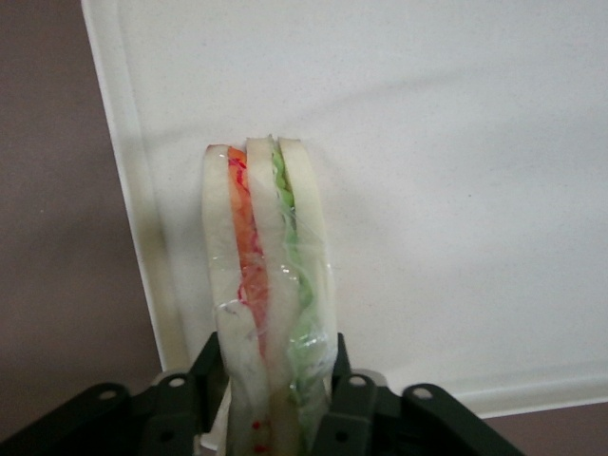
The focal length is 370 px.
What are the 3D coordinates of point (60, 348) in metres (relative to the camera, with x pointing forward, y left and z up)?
(0.207, 0.139, -0.065)

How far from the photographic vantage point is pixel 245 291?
13.6cm

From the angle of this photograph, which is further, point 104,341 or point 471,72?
point 104,341

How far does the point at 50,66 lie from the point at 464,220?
0.737ft

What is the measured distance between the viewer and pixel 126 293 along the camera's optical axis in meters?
0.202

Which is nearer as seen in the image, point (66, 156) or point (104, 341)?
point (66, 156)

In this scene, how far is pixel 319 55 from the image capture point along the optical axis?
181mm

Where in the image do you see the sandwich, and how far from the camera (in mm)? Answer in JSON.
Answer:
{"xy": [266, 285], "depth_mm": 137}

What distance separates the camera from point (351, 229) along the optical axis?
200 millimetres

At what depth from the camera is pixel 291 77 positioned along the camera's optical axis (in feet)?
0.599

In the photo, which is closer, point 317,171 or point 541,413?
point 317,171

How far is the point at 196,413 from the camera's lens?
4.04 inches

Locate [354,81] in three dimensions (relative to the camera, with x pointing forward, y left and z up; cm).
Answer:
(18.5, -2.4, 7.6)

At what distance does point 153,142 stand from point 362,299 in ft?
0.455

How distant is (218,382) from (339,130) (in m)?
0.130

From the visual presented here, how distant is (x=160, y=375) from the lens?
4.81 inches

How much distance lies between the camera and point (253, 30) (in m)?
0.177
